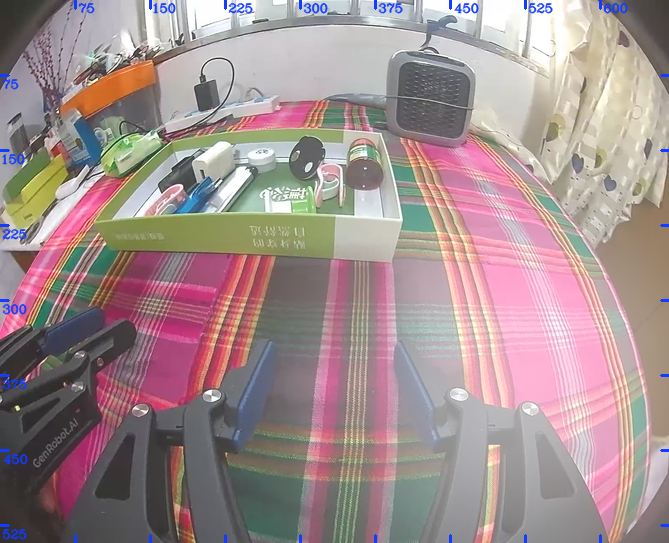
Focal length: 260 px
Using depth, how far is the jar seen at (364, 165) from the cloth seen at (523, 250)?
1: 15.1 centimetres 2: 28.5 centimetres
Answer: 1
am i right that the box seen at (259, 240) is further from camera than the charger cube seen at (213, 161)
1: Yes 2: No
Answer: 2
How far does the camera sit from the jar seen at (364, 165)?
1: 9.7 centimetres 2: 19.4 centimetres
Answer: 2
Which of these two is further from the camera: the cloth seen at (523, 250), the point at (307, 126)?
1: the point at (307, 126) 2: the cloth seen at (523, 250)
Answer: 1
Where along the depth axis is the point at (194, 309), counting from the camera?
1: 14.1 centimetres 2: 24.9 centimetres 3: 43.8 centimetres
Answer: 1
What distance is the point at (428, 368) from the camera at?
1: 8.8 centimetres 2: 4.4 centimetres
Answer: 1
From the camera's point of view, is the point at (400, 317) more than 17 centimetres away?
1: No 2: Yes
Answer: 1
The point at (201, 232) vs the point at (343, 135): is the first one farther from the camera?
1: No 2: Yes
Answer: 1
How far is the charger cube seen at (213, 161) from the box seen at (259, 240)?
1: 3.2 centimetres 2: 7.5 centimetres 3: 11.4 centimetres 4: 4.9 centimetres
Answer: 3
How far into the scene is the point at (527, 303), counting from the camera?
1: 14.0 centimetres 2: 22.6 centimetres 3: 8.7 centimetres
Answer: 1
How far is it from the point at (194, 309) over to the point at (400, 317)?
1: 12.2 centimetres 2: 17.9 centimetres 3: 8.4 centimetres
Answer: 1
